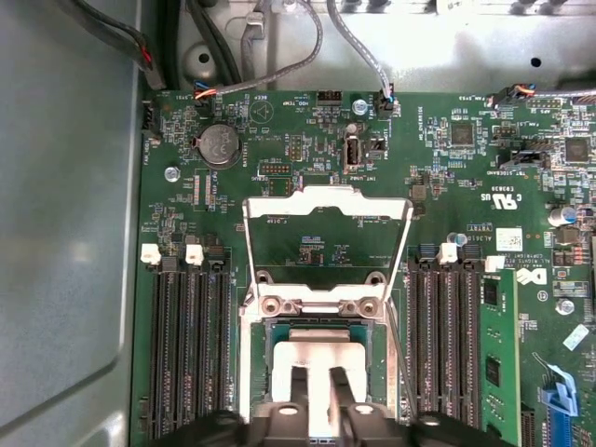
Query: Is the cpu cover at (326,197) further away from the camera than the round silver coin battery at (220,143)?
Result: No.
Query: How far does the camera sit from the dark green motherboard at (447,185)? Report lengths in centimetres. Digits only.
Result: 18.5
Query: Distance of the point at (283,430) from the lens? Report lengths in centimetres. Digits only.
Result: 9.4
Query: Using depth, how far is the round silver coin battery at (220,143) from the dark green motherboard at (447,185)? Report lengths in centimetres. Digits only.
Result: 11.5
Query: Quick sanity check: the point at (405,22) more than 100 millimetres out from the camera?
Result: Yes.
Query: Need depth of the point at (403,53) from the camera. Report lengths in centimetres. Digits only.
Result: 20.5
